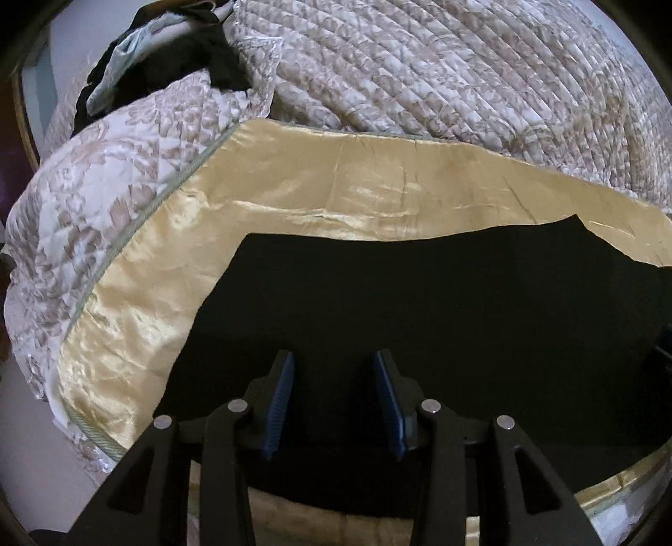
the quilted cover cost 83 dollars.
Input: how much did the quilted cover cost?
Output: the quilted cover cost 83 dollars.
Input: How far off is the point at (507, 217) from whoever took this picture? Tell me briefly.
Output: 20.4 centimeters or so.
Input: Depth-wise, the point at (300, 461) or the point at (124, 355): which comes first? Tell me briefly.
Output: The point at (300, 461), I think.
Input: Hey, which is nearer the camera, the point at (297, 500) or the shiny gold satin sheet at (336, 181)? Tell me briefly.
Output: Should be the point at (297, 500).
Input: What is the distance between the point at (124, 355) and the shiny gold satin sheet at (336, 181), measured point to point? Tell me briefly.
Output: Roughly 25.2 centimeters in a straight line.
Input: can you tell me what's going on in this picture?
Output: a black gripper is held over a black piece of cloth lying on shiny gold fabric, with a quilted floral cover bunched up around it.
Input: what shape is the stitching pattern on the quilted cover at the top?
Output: diamond shaped
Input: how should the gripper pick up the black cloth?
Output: pinch an edge and lift gently
